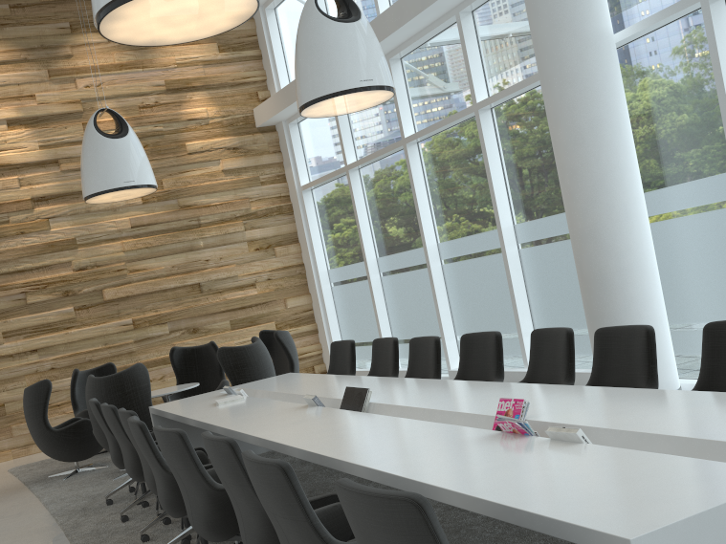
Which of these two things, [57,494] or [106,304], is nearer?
[57,494]

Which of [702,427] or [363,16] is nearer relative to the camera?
[702,427]

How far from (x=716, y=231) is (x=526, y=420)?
3986 mm

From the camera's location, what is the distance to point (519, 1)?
892 centimetres

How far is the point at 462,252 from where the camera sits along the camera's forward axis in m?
10.6

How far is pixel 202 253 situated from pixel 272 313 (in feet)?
4.82

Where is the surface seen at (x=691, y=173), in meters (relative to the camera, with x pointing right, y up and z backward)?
(2.76, 0.83, -7.35)

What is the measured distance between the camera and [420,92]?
35.4 feet

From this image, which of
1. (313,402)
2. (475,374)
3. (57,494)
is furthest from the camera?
(57,494)

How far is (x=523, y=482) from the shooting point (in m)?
2.95

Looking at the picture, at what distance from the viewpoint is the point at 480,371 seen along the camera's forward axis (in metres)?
6.38

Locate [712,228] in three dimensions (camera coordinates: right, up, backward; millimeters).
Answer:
(2905, 361, -7240)

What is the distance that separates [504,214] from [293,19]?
18.5 feet

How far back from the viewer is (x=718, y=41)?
6724 millimetres

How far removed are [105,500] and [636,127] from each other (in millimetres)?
5901

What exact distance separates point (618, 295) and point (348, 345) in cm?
266

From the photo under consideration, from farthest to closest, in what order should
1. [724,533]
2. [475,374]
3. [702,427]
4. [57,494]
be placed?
[57,494] > [475,374] > [702,427] > [724,533]

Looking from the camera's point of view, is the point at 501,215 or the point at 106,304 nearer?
the point at 501,215

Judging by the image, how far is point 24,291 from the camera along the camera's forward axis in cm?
1214

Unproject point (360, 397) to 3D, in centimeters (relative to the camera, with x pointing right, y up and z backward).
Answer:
(-2, -83, -561)

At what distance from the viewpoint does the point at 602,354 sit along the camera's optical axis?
5.13 metres

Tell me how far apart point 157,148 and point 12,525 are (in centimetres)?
710

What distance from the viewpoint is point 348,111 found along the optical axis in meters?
7.93
